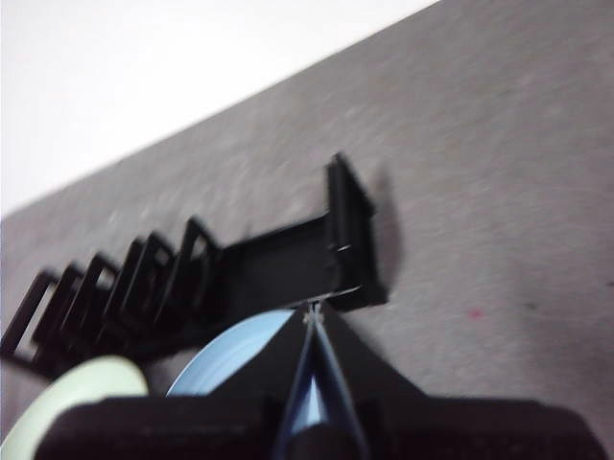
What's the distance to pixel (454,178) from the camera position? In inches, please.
Somewhere near 16.2 in.
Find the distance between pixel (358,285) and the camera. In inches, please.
It's about 13.6 in away.
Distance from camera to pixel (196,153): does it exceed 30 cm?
Yes
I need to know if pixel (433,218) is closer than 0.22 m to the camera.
No
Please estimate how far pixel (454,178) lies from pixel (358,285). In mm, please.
150 mm
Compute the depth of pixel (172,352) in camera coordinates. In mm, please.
Pixel (172,352) sits about 433 mm away.
